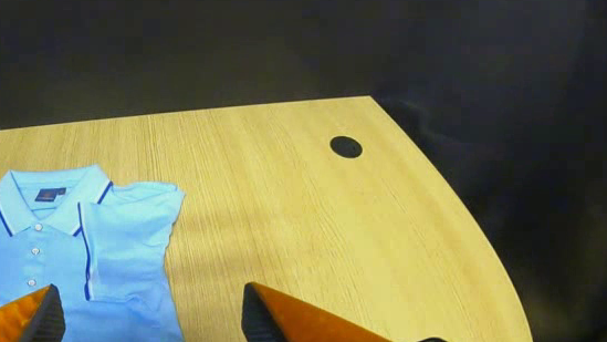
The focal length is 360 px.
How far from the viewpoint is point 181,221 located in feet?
1.283

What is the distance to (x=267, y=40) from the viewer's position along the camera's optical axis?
0.488 metres

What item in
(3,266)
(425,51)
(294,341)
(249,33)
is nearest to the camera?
(294,341)

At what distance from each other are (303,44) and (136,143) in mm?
309

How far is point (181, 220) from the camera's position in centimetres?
39.2

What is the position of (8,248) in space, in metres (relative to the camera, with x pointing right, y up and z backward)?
(-0.321, -0.114, -0.290)

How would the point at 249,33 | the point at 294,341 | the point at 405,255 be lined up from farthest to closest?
the point at 249,33
the point at 405,255
the point at 294,341

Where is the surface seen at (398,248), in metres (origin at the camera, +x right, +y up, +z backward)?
(0.126, -0.106, -0.427)

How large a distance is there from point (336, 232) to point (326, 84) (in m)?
0.310

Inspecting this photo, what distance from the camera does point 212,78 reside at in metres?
0.515

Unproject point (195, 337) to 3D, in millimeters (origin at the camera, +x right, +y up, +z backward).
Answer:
(-85, -180, -294)

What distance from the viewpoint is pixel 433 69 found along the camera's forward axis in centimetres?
65.1

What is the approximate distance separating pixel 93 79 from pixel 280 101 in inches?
12.55

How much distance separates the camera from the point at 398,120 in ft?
2.332

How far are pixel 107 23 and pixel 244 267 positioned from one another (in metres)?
0.381

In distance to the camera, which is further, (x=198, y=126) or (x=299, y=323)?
(x=198, y=126)

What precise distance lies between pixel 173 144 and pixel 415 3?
18.39 inches

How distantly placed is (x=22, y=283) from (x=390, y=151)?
1.808 ft

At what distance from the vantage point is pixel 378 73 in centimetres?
62.3

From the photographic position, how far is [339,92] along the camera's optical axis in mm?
641

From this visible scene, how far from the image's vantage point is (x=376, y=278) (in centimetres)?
38.8

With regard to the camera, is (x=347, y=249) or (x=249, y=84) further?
(x=249, y=84)

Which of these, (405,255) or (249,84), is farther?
(249,84)
